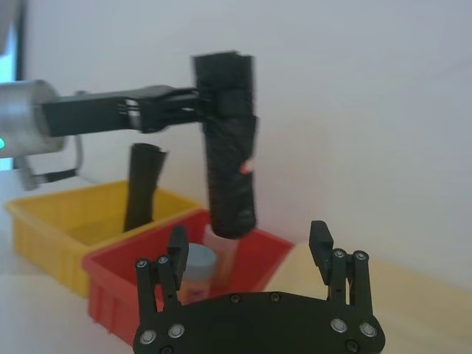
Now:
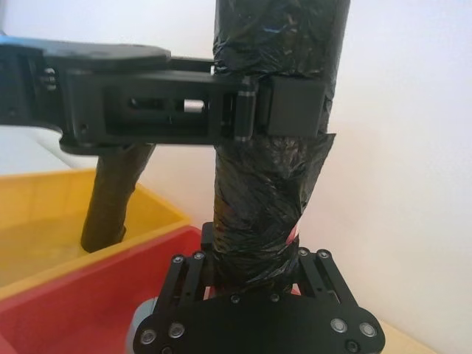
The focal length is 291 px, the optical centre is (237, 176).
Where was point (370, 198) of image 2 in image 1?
[324, 163]
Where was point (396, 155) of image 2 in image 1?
[335, 130]
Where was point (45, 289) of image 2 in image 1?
[115, 246]
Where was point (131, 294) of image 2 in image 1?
hidden
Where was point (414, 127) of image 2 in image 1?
[342, 108]
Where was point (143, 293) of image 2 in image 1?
hidden
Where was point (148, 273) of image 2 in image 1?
hidden
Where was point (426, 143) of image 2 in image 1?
[352, 118]
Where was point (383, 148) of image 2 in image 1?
[325, 127]
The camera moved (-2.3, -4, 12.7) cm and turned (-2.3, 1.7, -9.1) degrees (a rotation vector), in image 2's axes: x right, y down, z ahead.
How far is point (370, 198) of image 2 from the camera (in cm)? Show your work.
Match in image 1: (324, 163)
Lens distortion: small
Corrected for the turn = (324, 163) rotated by (2.3, -1.7, 9.1) degrees = (317, 165)
Disparity in x = 317 - 370 = -53 px
Pixels from centre = 317 - 237 = 80 px
Depth = (focal length · move right - pixels from centre · move ahead) / disparity = (291 · (-2.3) - 80 · 12.7) / (-53) = (-669.3 - 1016) / (-53) = -1685.3 / (-53) = 31.8 cm
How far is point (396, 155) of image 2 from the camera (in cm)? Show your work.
Match in image 1: (335, 130)
Lens distortion: small
Corrected for the turn = (335, 130) rotated by (2.3, -1.7, 9.1) degrees = (333, 134)
Disparity in x = 333 - 396 = -63 px
Pixels from centre = 333 - 237 = 96 px
Depth = (focal length · move right - pixels from centre · move ahead) / disparity = (291 · (-2.3) - 96 · 12.7) / (-63) = (-669.3 - 1219.2) / (-63) = -1888.5 / (-63) = 30.0 cm
